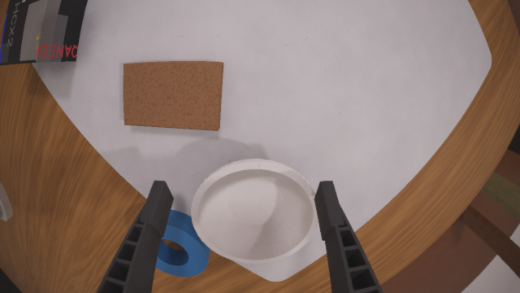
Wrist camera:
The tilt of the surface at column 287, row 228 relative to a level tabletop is 43°.
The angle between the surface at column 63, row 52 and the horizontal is 90°.
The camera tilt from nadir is 18°.
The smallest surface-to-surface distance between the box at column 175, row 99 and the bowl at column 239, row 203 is 2.1 centimeters.
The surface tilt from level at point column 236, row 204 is 0°.
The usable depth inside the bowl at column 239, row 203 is 2.2 centimeters.
